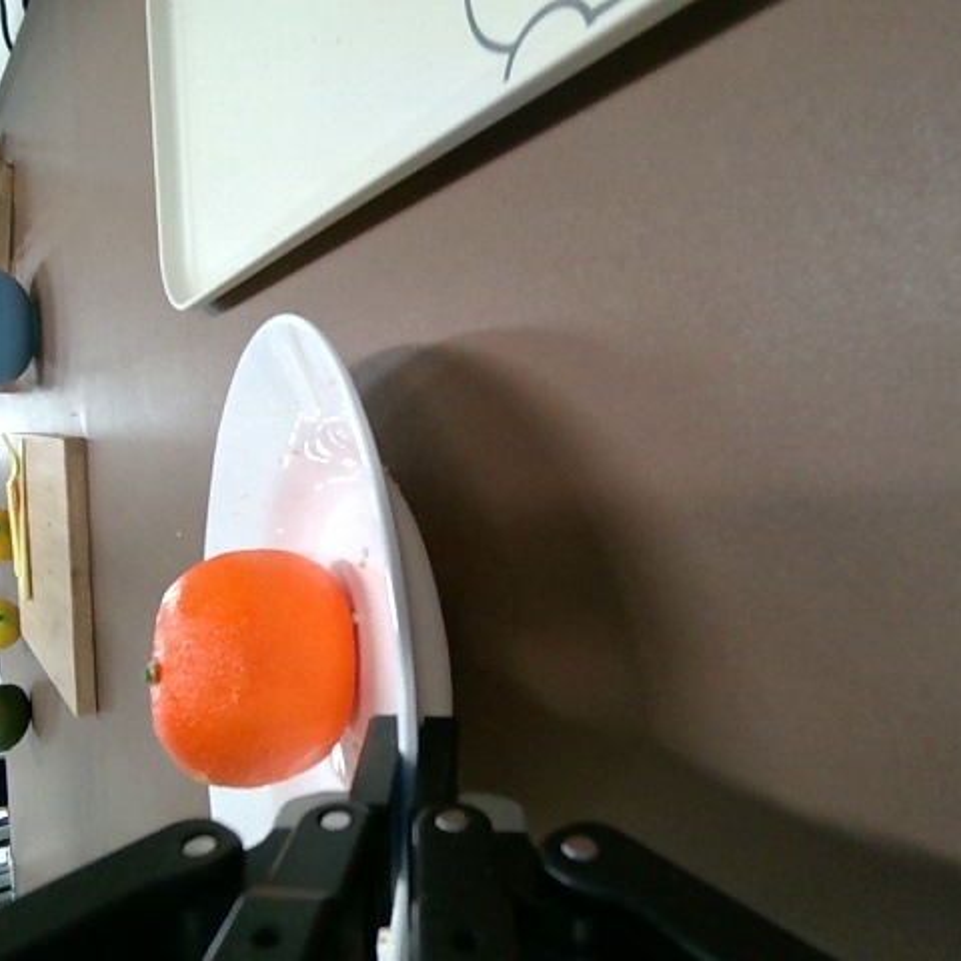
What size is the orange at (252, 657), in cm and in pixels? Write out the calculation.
Real size ≈ 6.5 cm
Opposite edges: (252, 551), (252, 785)
Size in pixels = 785 - 551 = 234 px
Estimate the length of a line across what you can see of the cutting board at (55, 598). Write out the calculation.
Real size ≈ 24.0 cm
Opposite edges: (50, 436), (59, 692)
Size in pixels = √((59 - 50)² + (692 - 436)²) = 256 px
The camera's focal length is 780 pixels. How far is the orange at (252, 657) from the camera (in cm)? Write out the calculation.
Depth = focal length × real size / size in pixels = 780 × 6.5 / 234 = 21.7 cm
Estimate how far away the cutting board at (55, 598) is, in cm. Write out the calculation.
Depth = focal length × real size / size in pixels = 780 × 24.0 / 256 = 73.1 cm
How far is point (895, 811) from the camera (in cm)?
13.3
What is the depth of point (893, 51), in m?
0.126
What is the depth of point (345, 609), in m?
0.231
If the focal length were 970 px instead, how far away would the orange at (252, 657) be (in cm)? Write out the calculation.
Depth = focal length × real size / size in pixels = 970 × 6.5 / 234 = 26.9 cm
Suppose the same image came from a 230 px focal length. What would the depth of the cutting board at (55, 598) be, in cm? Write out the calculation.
Depth = focal length × real size / size in pixels = 230 × 24.0 / 256 = 21.6 cm
